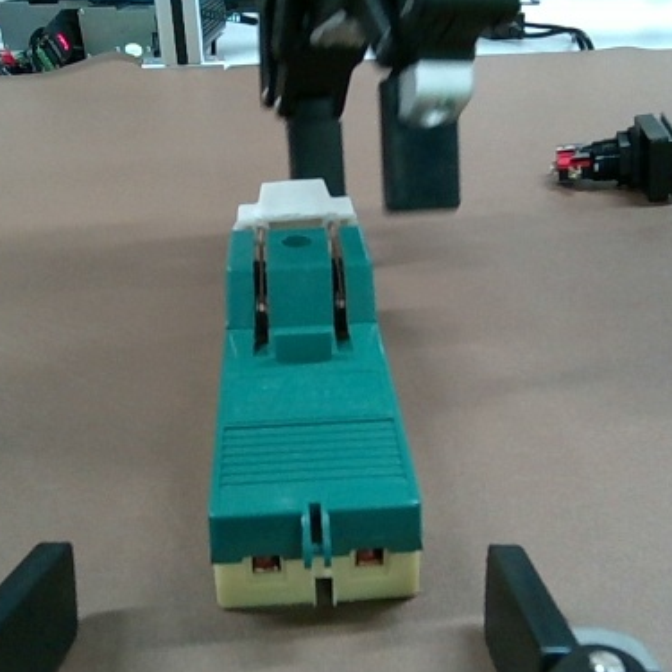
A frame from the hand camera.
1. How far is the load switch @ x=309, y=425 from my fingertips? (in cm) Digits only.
4.0
